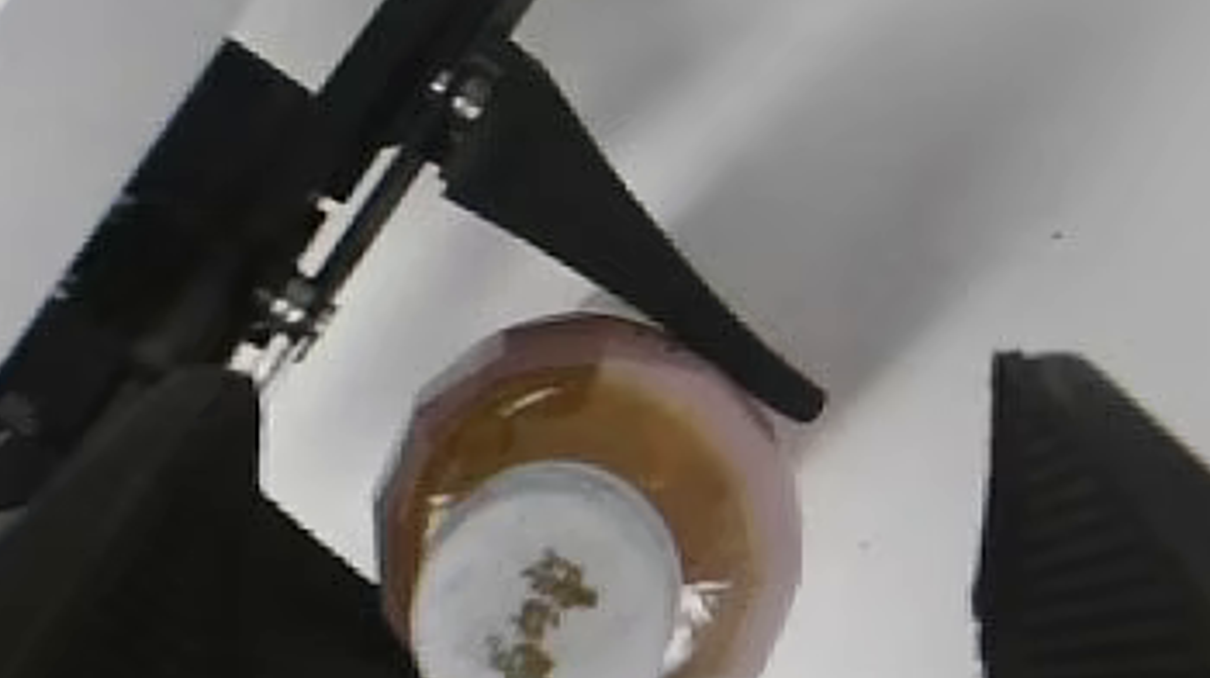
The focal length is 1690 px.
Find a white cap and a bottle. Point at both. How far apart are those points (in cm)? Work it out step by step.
White cap: at (547, 593), depth ≈ 19.0 cm
Bottle: at (585, 510), depth ≈ 19.3 cm
Offset in the image plane ≈ 1.0 cm
Depth offset = 19.3 − 19.0 = 0.3 cm
Distance = √(offset in the image plane² + depth offset²) = √(1.0² + 0.3²) = 1.0 cm
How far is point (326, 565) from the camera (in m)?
0.270
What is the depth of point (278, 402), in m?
0.420
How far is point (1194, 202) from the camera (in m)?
0.401
